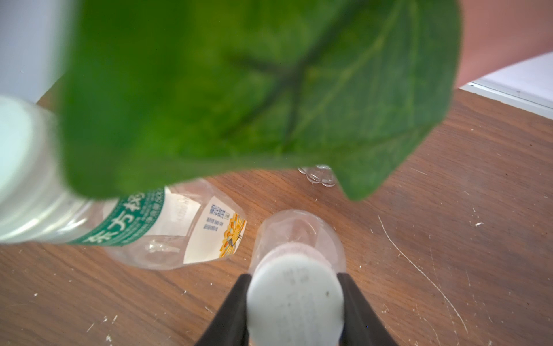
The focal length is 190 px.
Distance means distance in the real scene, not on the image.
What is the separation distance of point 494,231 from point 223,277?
36.1cm

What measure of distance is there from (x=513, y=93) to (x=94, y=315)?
0.63 metres

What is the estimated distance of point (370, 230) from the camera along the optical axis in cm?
25.7

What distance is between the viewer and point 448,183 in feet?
0.93

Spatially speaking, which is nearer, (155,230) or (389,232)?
(155,230)

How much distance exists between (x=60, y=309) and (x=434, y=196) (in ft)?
1.57

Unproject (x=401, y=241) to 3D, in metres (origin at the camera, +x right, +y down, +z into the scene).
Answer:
(0.151, 0.082, 0.253)

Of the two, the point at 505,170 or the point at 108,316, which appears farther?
the point at 505,170

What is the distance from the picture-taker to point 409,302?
0.23 metres

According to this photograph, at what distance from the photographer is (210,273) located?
9.17 inches

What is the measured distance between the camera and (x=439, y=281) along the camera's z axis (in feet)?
0.78

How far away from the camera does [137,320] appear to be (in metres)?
0.21

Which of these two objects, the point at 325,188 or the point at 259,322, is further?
the point at 325,188

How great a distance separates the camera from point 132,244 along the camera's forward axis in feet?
0.33

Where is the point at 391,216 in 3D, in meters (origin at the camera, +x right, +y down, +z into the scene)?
(0.144, 0.053, 0.264)

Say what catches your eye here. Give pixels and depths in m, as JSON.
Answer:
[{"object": "white cap", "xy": [294, 299], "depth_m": 0.075}]

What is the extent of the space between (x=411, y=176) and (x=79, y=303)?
0.44m

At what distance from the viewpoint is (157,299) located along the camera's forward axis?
221mm
